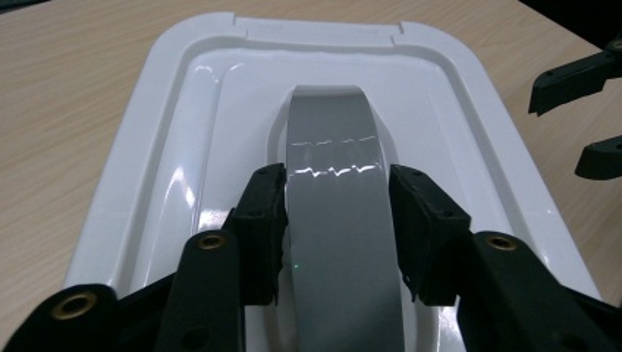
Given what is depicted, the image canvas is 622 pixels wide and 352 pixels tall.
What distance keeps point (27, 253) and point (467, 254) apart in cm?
28.4

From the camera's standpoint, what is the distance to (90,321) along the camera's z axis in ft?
0.170

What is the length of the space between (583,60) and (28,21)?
49.5 centimetres

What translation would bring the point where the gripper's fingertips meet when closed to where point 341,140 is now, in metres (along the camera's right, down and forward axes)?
(0.000, -0.019, -0.008)

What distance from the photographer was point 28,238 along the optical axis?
0.751 ft

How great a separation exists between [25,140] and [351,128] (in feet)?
0.991

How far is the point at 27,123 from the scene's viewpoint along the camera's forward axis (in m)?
0.277

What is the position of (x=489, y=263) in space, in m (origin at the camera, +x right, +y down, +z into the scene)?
(0.035, 0.017, 0.062)

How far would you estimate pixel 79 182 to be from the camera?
255 mm

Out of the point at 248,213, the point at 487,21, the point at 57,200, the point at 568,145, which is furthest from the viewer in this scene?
the point at 487,21

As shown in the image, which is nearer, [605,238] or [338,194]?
[338,194]

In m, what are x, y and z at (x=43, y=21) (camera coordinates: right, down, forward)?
(-0.290, -0.168, 0.343)

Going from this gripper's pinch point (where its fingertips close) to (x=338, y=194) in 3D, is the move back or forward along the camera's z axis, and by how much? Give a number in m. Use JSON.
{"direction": "back", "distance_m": 0.021}

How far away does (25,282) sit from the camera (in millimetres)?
214

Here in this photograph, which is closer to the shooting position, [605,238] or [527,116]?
[605,238]

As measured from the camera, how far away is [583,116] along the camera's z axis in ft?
1.167

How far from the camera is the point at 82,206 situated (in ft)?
0.805

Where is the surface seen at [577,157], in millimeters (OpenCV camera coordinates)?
(272, -19, 323)

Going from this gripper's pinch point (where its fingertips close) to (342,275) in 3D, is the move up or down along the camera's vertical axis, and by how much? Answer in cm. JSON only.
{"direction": "down", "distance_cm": 1.9}

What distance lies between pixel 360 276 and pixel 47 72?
0.373m

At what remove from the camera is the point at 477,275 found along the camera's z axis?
2.55 inches

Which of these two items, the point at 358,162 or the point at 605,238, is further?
the point at 605,238

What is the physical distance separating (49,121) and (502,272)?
355 millimetres

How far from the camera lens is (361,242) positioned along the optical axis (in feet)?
0.284

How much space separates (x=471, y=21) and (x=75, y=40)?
0.481m

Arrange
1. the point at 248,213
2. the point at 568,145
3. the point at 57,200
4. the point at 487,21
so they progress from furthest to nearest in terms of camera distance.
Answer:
the point at 487,21 > the point at 568,145 > the point at 57,200 > the point at 248,213

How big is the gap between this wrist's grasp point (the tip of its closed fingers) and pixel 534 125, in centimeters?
33.0
